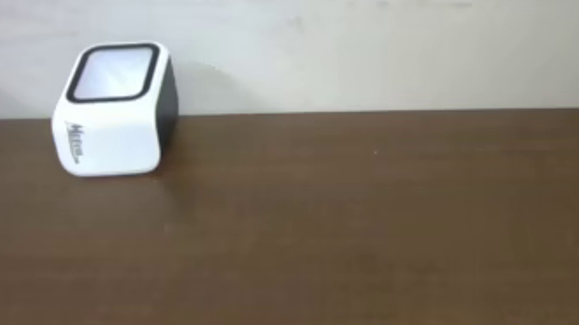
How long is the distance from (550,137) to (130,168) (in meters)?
0.399

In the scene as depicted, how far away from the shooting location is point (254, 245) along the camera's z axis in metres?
0.428

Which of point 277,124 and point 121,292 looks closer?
point 121,292

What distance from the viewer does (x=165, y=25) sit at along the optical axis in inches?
24.41

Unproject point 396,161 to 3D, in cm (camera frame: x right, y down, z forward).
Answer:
(10.0, -0.1, 51.8)

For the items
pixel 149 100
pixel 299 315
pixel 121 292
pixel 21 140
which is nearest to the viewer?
pixel 299 315

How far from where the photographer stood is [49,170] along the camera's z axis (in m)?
0.577

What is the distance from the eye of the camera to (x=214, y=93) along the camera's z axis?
65.0 centimetres

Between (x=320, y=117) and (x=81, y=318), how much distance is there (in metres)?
0.328

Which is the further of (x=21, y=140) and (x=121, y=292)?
(x=21, y=140)

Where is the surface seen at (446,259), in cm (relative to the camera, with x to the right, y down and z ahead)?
(11.0, 6.8, 38.3)

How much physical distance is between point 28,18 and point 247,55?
0.749 feet

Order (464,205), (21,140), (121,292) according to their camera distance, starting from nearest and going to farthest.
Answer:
(121,292) < (464,205) < (21,140)

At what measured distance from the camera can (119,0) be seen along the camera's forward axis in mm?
615

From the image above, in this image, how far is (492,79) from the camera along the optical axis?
23.06 inches

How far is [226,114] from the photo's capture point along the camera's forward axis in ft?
2.156

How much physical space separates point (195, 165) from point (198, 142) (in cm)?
4.9

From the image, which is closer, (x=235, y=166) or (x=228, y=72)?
(x=235, y=166)

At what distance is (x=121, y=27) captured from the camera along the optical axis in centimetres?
62.9

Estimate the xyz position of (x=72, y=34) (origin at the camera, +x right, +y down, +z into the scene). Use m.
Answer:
(-0.223, -0.135, 0.643)

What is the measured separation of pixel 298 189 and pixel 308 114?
0.535 ft

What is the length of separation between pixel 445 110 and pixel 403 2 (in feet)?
0.417

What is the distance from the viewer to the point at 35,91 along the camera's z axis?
0.685 m
